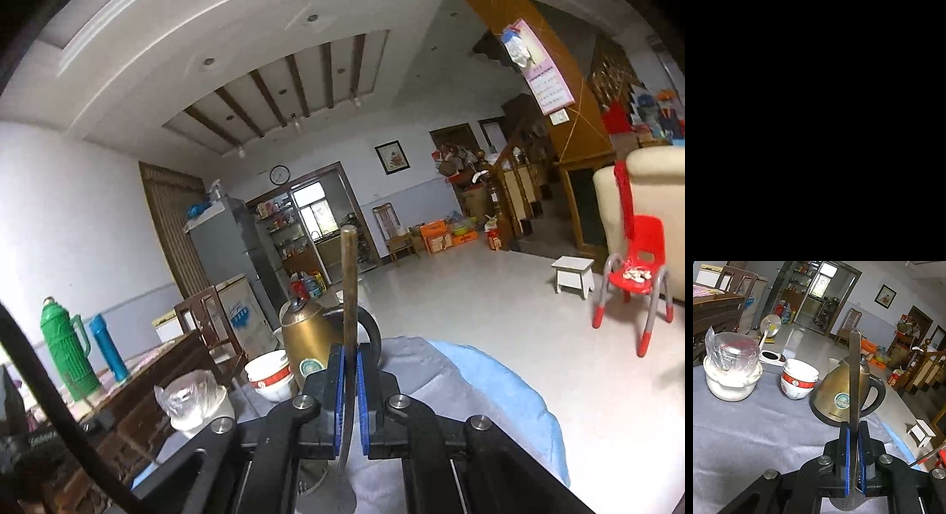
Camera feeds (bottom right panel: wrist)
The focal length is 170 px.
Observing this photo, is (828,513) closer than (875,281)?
Yes

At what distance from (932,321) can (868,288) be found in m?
2.405

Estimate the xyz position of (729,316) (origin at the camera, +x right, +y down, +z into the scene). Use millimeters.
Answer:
(-445, -325, 694)

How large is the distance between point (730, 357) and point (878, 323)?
4703 mm

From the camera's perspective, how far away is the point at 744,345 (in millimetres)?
399

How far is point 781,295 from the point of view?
340.9 centimetres

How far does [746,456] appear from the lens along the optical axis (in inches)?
12.98

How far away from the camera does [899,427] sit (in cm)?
194.1

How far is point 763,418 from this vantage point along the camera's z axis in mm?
447

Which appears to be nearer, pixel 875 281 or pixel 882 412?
pixel 882 412

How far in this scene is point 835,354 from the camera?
344.3 cm

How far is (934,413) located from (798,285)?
13.857ft

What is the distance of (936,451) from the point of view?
126.2 cm

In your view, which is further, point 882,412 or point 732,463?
point 882,412

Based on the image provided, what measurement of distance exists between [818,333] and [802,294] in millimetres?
1148

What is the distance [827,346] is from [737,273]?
2.762m

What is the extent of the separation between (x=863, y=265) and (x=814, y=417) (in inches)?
177.63

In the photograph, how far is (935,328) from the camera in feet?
14.330

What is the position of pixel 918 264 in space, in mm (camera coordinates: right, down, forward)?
(2103, -2848, 2662)

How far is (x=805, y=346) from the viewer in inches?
123.45

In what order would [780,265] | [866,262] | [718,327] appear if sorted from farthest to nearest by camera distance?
1. [866,262]
2. [780,265]
3. [718,327]

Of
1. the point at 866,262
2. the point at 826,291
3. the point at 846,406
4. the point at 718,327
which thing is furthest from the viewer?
the point at 826,291

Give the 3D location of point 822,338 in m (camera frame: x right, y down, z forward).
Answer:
(0.055, -1.238, 4.204)
